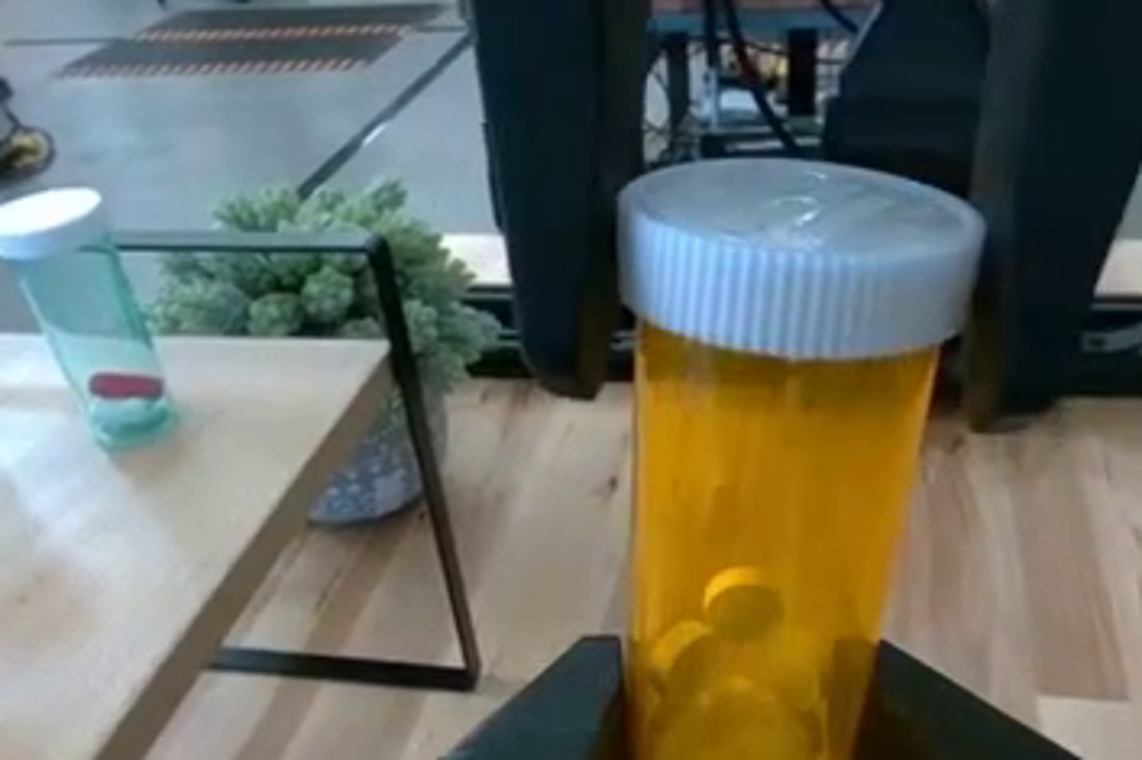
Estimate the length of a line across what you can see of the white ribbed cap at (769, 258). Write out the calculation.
Real size ≈ 2.6 cm
Edge pixels: (622, 258), (975, 258)
Apparent size = 975 - 622 = 353 px
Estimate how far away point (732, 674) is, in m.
0.087
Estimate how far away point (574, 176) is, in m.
0.081
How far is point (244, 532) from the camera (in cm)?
24.5
